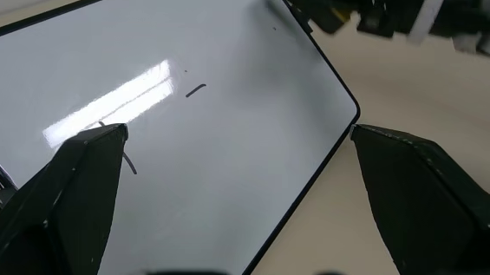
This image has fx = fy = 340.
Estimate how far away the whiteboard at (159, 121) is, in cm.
21.2
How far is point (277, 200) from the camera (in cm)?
23.7
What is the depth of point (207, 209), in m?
0.208
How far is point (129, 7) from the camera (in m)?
0.228
